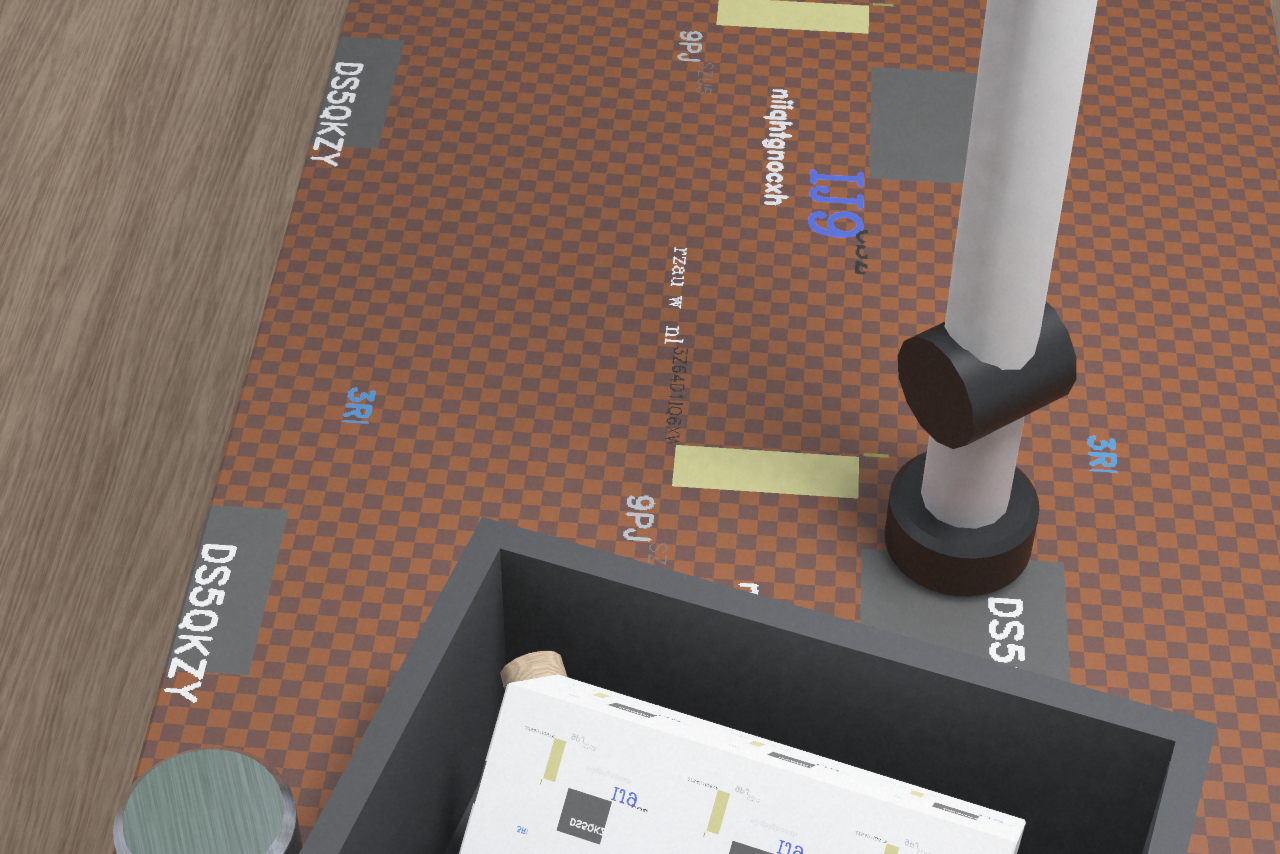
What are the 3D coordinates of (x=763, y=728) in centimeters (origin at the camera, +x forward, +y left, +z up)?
(95.9, -5.1, -12.4)

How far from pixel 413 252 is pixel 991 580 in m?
0.365

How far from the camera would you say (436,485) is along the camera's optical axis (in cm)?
112.0

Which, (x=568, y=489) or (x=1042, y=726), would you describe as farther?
(x=568, y=489)

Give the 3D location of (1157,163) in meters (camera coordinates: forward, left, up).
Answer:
(1.290, -0.286, 0.146)

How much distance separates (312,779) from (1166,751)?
36.3 centimetres

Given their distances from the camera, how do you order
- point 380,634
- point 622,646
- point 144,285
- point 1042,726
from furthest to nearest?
point 144,285 → point 380,634 → point 622,646 → point 1042,726

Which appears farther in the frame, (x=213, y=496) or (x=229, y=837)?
(x=213, y=496)

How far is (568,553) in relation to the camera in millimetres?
935

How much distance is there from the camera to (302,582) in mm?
1078

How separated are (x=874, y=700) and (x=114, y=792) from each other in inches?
45.58

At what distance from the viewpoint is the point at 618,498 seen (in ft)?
3.661

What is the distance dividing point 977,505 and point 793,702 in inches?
6.26

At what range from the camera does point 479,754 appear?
0.988m

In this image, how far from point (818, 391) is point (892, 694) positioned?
28.1 cm

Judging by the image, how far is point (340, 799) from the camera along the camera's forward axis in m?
0.853

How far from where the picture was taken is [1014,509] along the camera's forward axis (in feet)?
3.499

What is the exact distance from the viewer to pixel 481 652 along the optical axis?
95.0 cm

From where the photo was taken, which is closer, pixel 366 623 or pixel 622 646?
pixel 622 646

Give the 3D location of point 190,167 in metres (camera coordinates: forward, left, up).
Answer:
(2.479, 0.478, 0.276)

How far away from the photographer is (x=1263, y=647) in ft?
3.469

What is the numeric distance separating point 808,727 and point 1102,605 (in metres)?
0.195

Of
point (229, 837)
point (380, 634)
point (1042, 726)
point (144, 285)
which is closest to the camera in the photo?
point (229, 837)
